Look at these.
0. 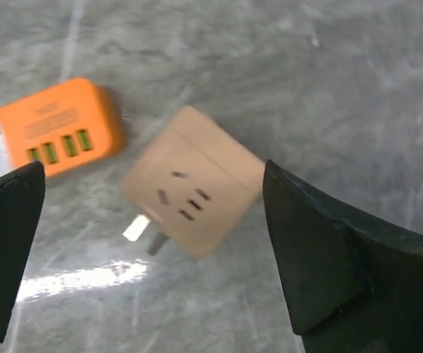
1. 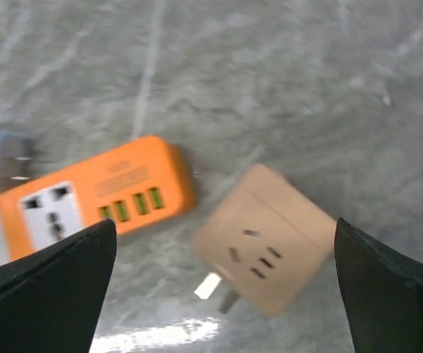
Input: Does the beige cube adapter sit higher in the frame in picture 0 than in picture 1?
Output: yes
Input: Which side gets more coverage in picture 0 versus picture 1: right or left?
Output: right
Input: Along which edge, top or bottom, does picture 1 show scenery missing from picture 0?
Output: top
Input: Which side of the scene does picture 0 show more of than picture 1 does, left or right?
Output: right
